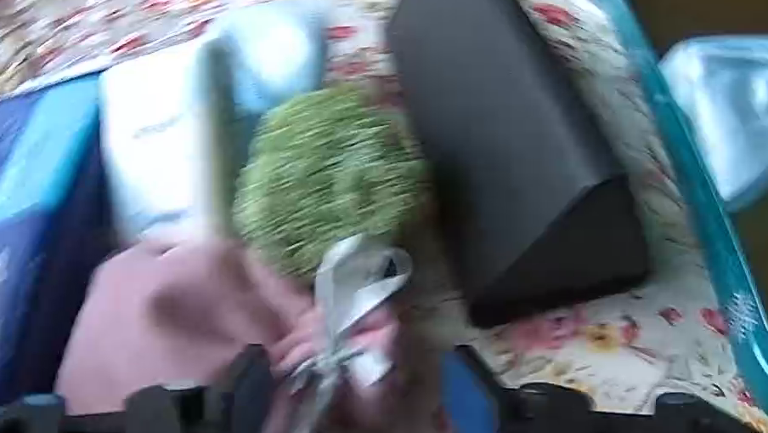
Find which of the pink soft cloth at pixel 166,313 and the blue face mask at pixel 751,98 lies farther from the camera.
I think the blue face mask.
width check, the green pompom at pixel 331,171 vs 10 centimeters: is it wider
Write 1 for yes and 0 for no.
0
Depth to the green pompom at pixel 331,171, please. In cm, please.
It's about 19.0 centimeters away.
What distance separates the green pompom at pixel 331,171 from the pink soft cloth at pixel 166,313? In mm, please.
64 millimeters
